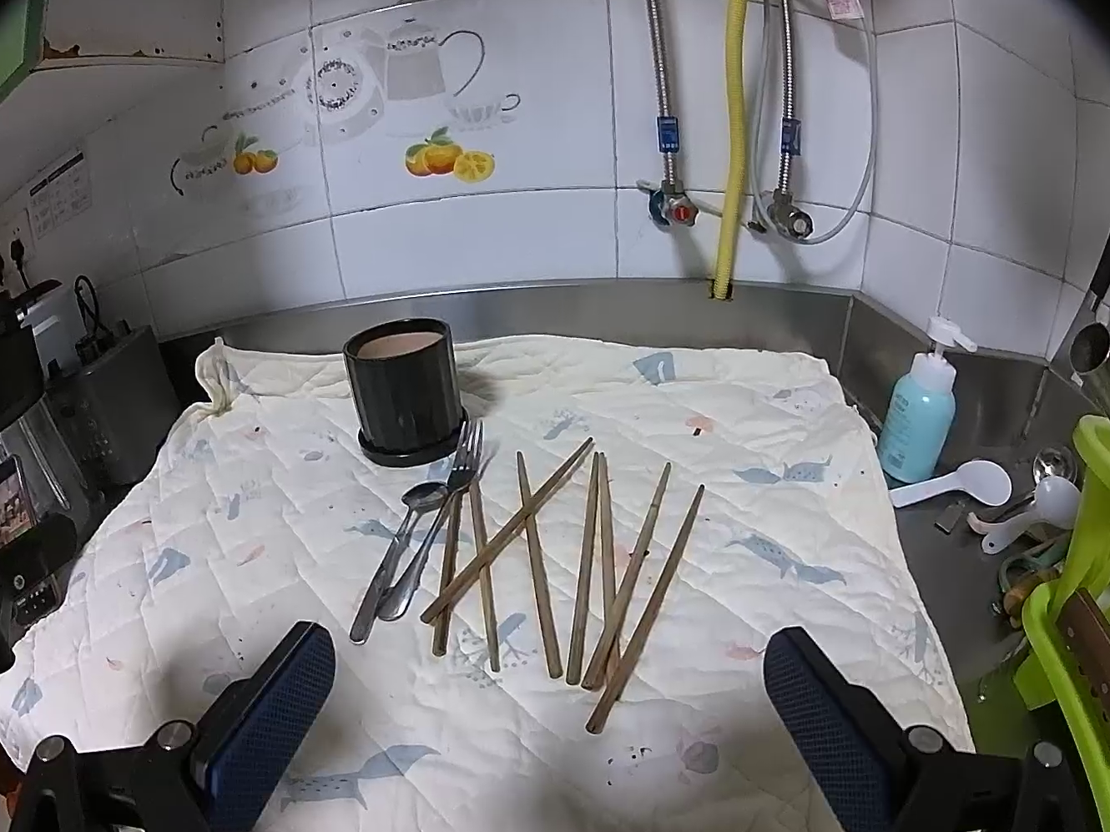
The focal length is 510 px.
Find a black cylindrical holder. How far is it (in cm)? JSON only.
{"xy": [401, 363], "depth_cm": 42.0}
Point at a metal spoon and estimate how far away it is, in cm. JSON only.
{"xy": [420, 498], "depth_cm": 42.9}
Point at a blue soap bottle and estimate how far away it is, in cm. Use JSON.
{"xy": [920, 412], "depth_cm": 38.4}
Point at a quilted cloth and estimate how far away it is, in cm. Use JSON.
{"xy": [448, 793], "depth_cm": 22.6}
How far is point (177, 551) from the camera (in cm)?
38.3
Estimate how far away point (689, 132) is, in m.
0.458
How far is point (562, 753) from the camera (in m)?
0.242
